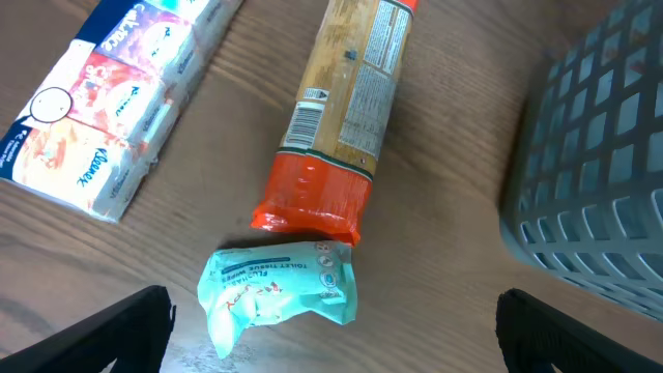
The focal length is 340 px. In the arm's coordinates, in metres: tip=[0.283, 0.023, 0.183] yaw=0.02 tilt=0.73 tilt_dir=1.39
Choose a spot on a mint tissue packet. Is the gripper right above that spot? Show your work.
Mint tissue packet: at (280, 292)
Going straight down, the gripper lands at: (295, 288)
Error right in the image ≈ -0.011 m
Error up in the image ≈ -0.003 m
Image right, in the arm's axes = (cos(yaw), sin(yaw)) = (cos(0.02), sin(0.02)) = (1.000, 0.020)
Image up, in the arm's axes = (-sin(yaw), cos(yaw)) = (-0.020, 1.000)
Move = error right · image right + error up · image up = -0.011 · (1.000, 0.020) + (-0.003) · (-0.020, 1.000) = (-0.011, -0.003) m
Goal = tip + move = (0.283, 0.023) + (-0.011, -0.003) = (0.272, 0.020) m
Distance to move = √((-0.011)² + (-0.003)²) = 0.011 m
Lined up (within 0.02 m)? 0.011 < 0.02, so yes
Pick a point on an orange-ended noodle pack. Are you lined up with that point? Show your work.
Orange-ended noodle pack: at (347, 104)
Going straight down, the gripper lands at: (295, 288)
Error right in the image ≈ 0.040 m
Error up in the image ≈ 0.153 m
Image right, in the arm's axes = (cos(yaw), sin(yaw)) = (cos(0.02), sin(0.02)) = (1.000, 0.020)
Image up, in the arm's axes = (-sin(yaw), cos(yaw)) = (-0.020, 1.000)
Move = error right · image right + error up · image up = 0.040 · (1.000, 0.020) + 0.153 · (-0.020, 1.000) = (0.037, 0.154) m
Goal = tip + move = (0.283, 0.023) + (0.037, 0.154) = (0.320, 0.177) m
Distance to move = √(0.037² + 0.154²) = 0.158 m
Lined up (within 0.02 m)? 0.158 ≥ 0.02, so no
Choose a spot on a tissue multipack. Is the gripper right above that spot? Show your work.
Tissue multipack: at (104, 104)
Going straight down, the gripper lands at: (295, 288)
Error right in the image ≈ -0.142 m
Error up in the image ≈ 0.126 m
Image right, in the arm's axes = (cos(yaw), sin(yaw)) = (cos(0.02), sin(0.02)) = (1.000, 0.020)
Image up, in the arm's axes = (-sin(yaw), cos(yaw)) = (-0.020, 1.000)
Move = error right · image right + error up · image up = -0.142 · (1.000, 0.020) + 0.126 · (-0.020, 1.000) = (-0.145, 0.123) m
Goal = tip + move = (0.283, 0.023) + (-0.145, 0.123) = (0.138, 0.146) m
Distance to move = √((-0.145)² + 0.123²) = 0.190 m
Lined up (within 0.02 m)? 0.190 ≥ 0.02, so no
